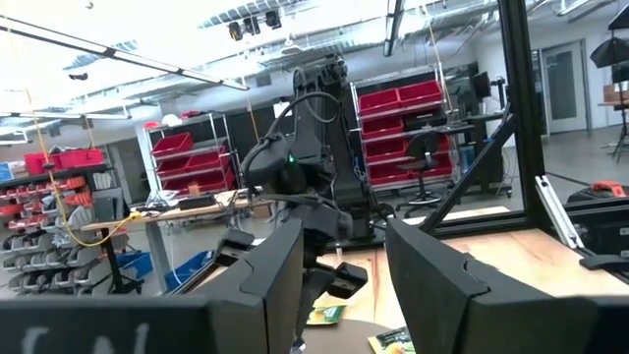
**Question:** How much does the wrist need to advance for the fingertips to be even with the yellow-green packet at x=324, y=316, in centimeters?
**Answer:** Approximately 27.8 centimetres

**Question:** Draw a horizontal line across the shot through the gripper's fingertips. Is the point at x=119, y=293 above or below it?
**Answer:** Below

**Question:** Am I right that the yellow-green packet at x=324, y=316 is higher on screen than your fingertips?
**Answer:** No

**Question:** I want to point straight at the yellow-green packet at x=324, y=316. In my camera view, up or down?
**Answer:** Down

